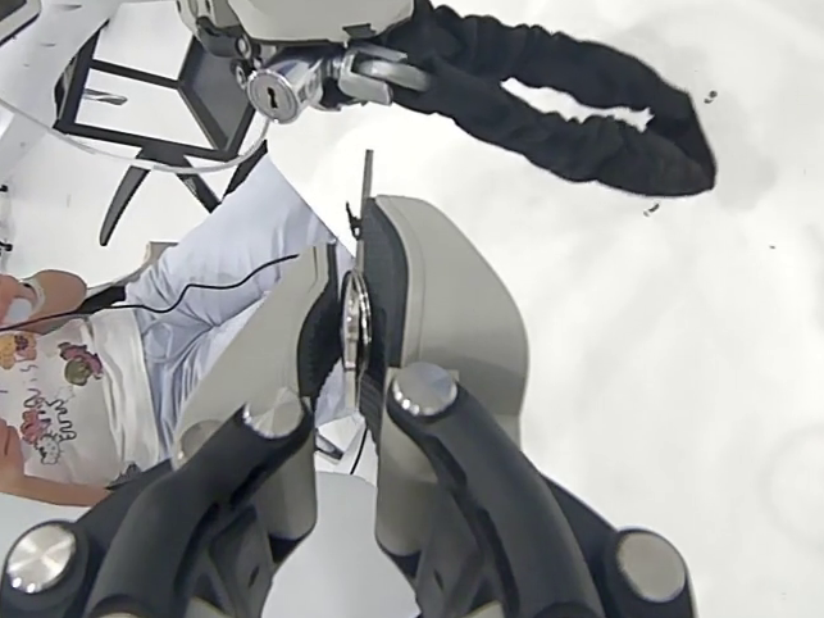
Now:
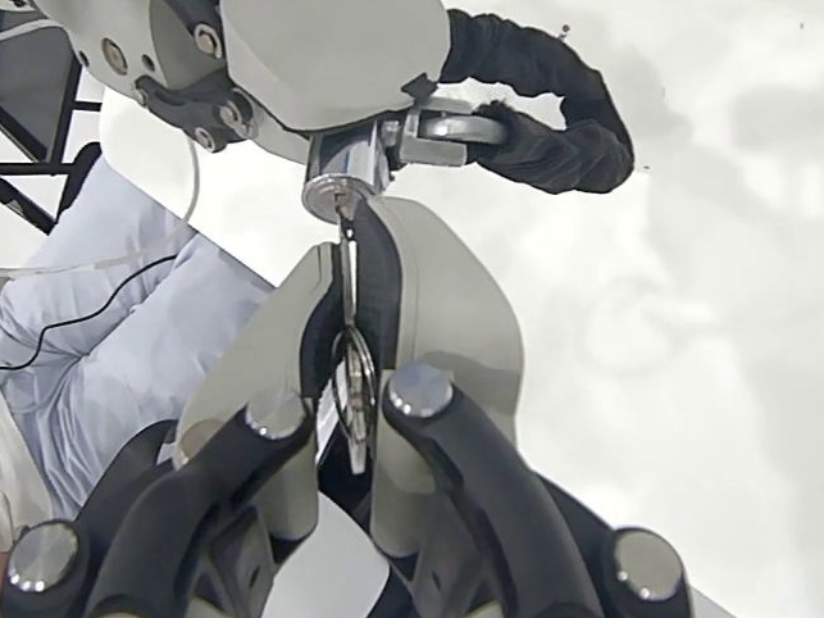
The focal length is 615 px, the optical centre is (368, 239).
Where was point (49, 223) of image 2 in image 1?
[214, 203]
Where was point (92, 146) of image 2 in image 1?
[262, 144]
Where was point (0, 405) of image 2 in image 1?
[136, 349]
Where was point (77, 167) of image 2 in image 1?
[247, 159]
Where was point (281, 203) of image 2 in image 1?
hidden
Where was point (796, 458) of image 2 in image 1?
out of view
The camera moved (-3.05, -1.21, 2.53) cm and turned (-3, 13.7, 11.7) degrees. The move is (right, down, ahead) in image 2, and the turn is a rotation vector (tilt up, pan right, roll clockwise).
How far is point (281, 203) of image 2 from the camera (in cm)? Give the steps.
Match in image 1: hidden, so can't triangulate
Depth ≈ 57.1 cm
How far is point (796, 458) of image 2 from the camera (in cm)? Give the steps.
Match in image 1: out of view, so can't triangulate
Depth ≈ 36.0 cm
